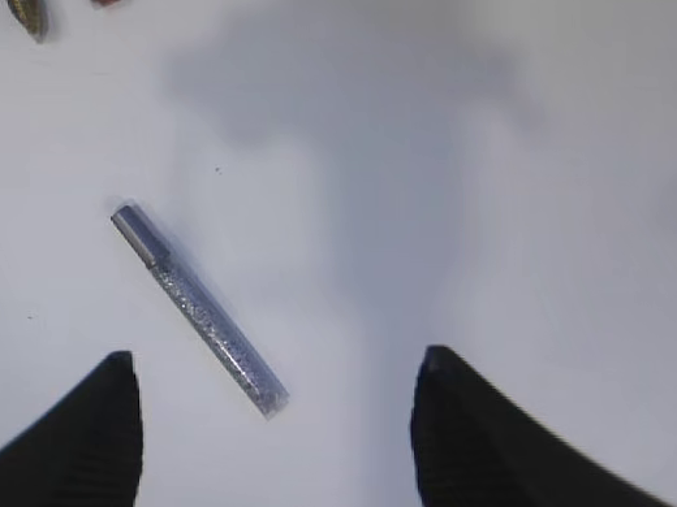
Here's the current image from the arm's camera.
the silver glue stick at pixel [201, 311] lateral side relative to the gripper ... Left.
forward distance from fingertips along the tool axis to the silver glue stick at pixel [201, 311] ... 17.5 cm.
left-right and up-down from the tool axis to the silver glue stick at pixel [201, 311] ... Left: 3.3 cm, down: 9.4 cm.
